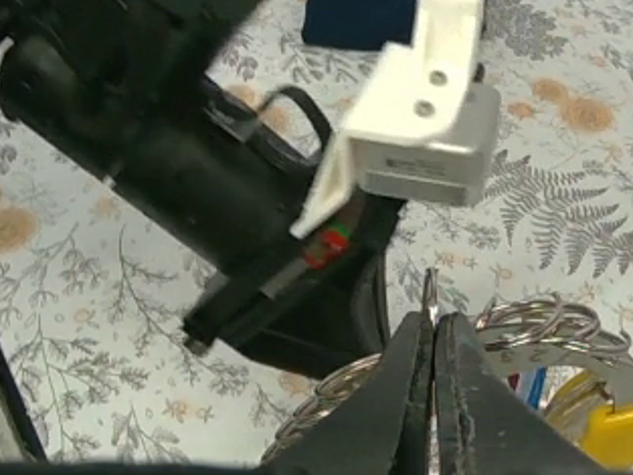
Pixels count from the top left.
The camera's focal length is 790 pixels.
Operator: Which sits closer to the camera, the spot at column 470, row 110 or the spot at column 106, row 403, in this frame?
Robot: The spot at column 470, row 110 is the nearer one.
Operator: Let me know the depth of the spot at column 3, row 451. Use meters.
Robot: 0.478 m from the camera.
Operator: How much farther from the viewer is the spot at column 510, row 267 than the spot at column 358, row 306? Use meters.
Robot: Estimated 0.220 m.
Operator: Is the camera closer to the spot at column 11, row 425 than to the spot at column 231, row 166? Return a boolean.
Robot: false
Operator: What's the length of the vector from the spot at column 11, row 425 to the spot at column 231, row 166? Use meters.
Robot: Roughly 0.280 m in a straight line.
